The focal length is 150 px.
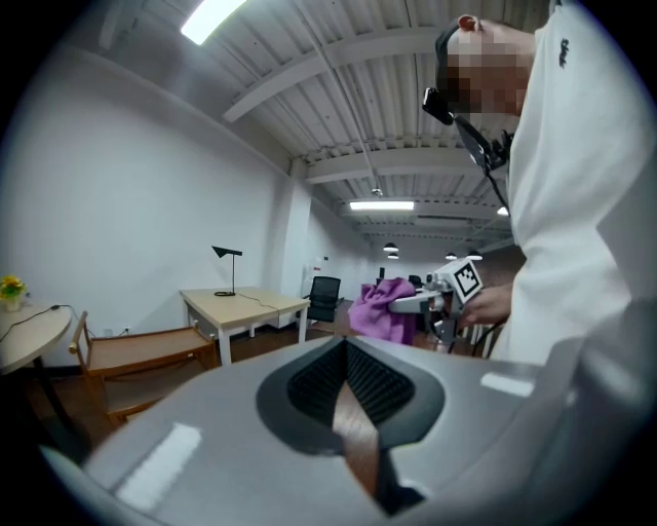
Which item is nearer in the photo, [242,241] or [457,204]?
[242,241]

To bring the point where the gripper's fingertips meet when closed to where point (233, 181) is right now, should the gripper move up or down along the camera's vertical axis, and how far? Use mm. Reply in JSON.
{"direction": "up", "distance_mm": 1054}

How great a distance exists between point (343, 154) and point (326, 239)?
207.8cm

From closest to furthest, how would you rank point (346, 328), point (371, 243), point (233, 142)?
point (233, 142)
point (346, 328)
point (371, 243)

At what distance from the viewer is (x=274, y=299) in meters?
1.498

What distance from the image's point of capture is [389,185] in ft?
10.604

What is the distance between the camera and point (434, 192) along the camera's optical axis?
10.266ft

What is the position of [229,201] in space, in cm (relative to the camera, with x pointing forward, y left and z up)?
(161.0, 123.8, 72.7)

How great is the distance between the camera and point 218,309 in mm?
940

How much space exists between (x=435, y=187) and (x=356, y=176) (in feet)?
6.599

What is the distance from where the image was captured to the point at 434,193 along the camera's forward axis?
3172 millimetres

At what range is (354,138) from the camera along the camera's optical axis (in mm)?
1937

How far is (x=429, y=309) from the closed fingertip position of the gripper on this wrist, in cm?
21.1

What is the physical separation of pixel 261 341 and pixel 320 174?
281.6cm

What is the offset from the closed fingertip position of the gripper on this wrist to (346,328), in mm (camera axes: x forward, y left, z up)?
(2669, -269, -1201)

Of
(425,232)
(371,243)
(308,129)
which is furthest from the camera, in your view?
(371,243)

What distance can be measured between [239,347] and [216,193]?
1.855 m

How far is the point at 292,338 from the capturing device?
212.1 centimetres

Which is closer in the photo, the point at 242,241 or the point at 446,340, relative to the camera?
the point at 446,340

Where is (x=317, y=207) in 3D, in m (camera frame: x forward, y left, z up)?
(3.451, 0.323, 1.266)

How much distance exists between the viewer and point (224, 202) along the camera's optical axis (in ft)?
5.091

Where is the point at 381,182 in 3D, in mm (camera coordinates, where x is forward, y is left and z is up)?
(3142, -1102, 1770)

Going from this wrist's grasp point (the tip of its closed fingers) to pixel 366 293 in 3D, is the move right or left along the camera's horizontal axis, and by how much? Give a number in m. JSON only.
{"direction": "right", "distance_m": 0.055}

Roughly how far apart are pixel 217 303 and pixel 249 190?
5.064ft

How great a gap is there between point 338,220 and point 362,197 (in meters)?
0.997

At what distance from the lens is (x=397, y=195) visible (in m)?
3.679

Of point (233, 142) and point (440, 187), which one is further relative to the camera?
point (440, 187)
